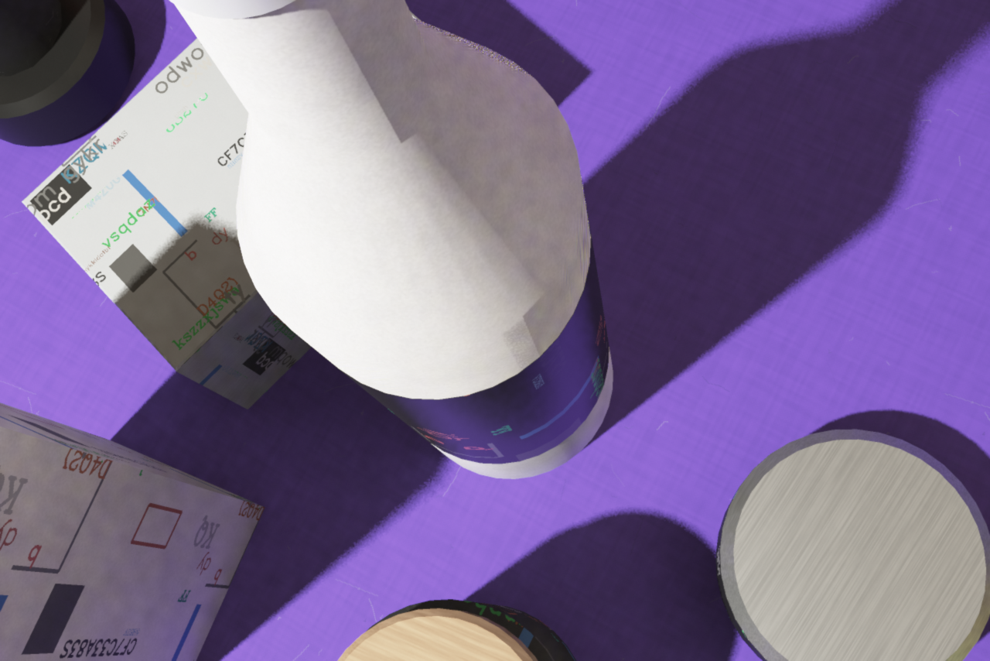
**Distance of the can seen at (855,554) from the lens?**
~35.2 cm

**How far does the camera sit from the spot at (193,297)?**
~36.9 cm

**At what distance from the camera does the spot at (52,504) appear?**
~28.0 cm

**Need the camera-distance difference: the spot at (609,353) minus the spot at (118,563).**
~5.4 cm

